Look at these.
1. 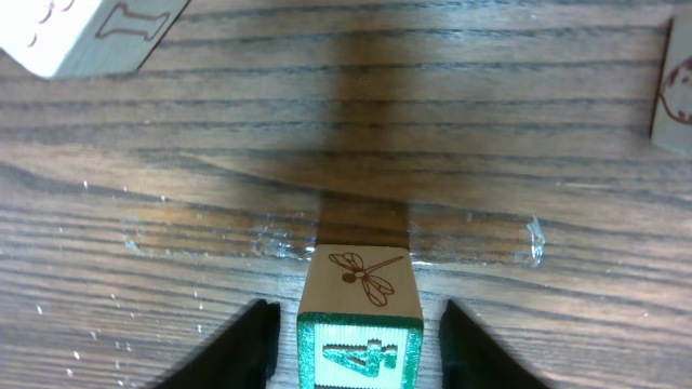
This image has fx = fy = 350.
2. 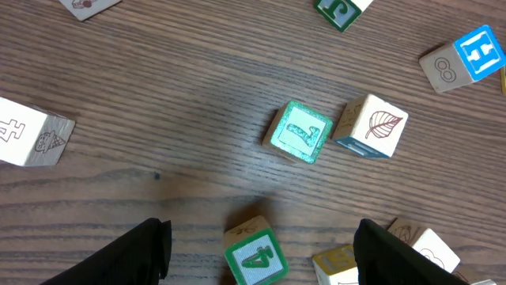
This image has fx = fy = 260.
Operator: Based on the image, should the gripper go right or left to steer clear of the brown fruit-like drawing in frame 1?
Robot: left
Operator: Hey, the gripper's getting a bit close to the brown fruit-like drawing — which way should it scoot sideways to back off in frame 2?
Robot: right
